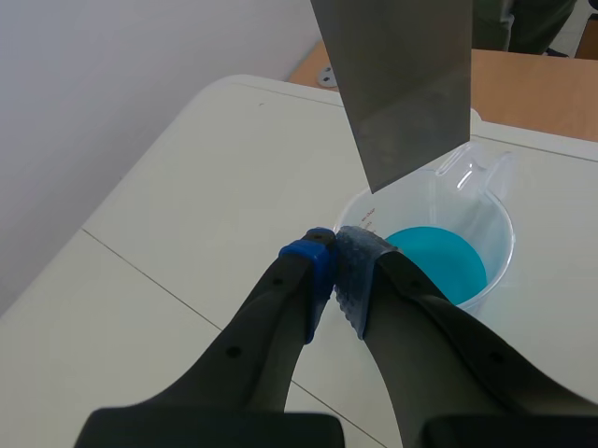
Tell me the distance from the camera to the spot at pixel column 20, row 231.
19.5 inches.

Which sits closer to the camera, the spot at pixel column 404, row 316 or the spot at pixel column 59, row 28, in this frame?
The spot at pixel column 404, row 316.

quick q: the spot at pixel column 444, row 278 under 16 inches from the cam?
Yes.

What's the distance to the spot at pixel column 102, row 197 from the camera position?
22.4 inches.

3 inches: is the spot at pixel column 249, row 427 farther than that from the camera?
No.

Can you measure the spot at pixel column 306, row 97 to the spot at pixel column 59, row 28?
12.9 inches.

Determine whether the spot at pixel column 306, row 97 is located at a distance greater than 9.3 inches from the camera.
Yes.

